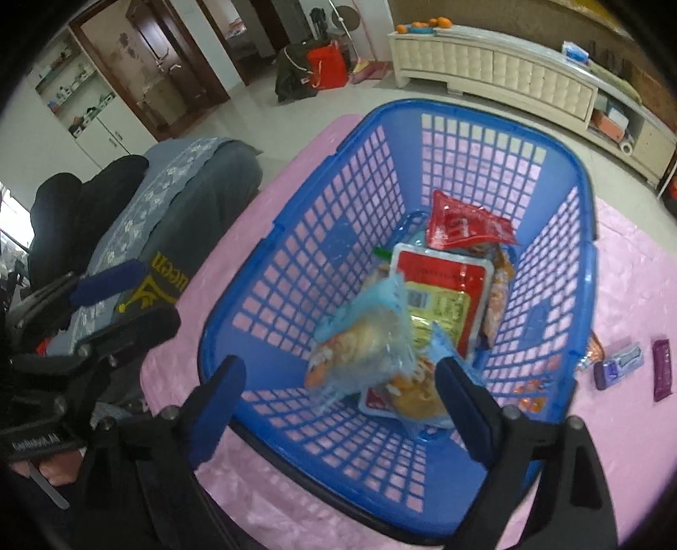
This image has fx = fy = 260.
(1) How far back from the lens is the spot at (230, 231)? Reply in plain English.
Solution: The camera is separated from the spot at (230, 231) by 33.7 centimetres.
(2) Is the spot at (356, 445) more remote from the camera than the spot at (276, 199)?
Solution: no
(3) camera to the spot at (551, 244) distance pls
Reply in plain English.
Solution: From the viewpoint of this photo, the spot at (551, 244) is 14.1 centimetres away.
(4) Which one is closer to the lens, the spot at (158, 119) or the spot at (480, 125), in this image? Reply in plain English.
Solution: Weighing the spot at (158, 119) against the spot at (480, 125) for camera distance, the nearer is the spot at (480, 125).
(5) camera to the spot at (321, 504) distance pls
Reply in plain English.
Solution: In this image, the depth of the spot at (321, 504) is roughly 17.0 centimetres.
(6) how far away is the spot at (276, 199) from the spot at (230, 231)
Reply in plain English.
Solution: The straight-line distance between the spot at (230, 231) and the spot at (276, 199) is 7.8 centimetres.
